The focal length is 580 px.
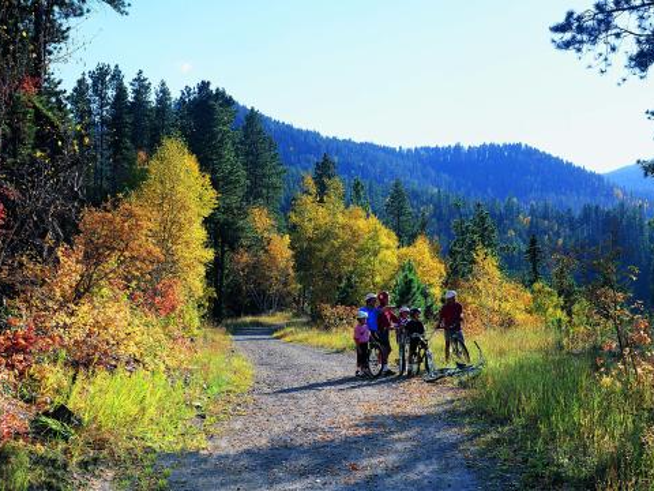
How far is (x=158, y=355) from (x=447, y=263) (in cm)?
6588

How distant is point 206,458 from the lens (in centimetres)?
746

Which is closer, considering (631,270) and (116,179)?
(631,270)

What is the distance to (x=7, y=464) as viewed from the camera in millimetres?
5327

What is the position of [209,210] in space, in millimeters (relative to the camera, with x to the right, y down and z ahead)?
(-7598, -2239, 37623)

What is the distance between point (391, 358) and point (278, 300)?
4883 centimetres

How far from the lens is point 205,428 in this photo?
9093 mm

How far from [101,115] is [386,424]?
66173 mm

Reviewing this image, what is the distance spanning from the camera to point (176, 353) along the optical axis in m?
12.3

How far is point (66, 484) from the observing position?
236 inches

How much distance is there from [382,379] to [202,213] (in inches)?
993

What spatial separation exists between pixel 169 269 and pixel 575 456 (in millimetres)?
19413

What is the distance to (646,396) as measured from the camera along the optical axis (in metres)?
7.41

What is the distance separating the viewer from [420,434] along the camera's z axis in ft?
27.2

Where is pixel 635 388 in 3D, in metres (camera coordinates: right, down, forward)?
(4.11, 1.90, 7.71)

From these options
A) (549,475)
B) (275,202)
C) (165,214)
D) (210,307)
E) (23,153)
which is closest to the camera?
(549,475)

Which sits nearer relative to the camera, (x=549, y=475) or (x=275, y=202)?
(x=549, y=475)

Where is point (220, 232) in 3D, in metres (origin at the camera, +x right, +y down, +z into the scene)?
(-8.99, -1.09, 49.05)

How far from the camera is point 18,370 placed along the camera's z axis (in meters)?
7.97

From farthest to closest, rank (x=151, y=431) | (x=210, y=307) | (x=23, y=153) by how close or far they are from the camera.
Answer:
(x=210, y=307) > (x=23, y=153) > (x=151, y=431)

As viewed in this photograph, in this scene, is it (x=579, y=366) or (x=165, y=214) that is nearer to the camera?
(x=579, y=366)

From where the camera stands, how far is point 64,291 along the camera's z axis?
11.4m

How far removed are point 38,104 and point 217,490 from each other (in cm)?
1095
